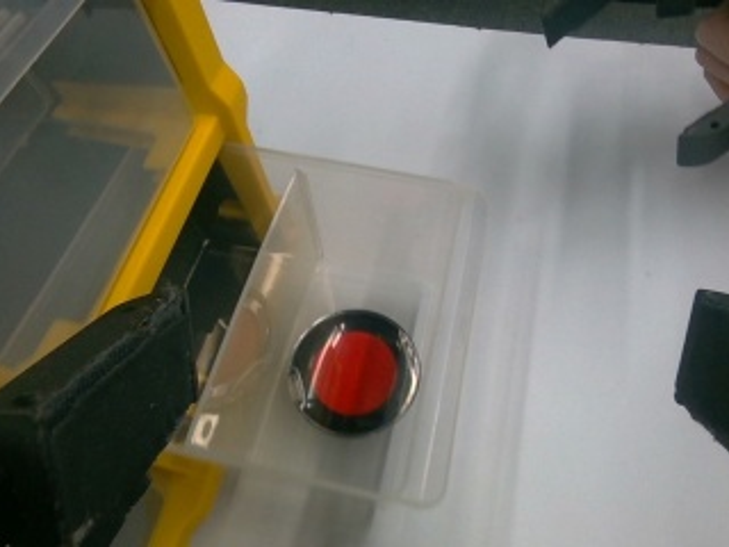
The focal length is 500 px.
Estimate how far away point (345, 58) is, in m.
0.39
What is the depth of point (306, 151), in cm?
34.6
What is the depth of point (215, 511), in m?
0.23
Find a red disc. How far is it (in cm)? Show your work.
Position in the image: (354, 370)
Edges: (336, 412), (374, 335)
Size in the image = sqrt((374 - 336)^2 + (412 - 335)^2) = 86 px
Actual size: about 4.1 cm
Distance = focal length * actual size / size in the image = 500 * 4.1 / 86 = 23.8 cm
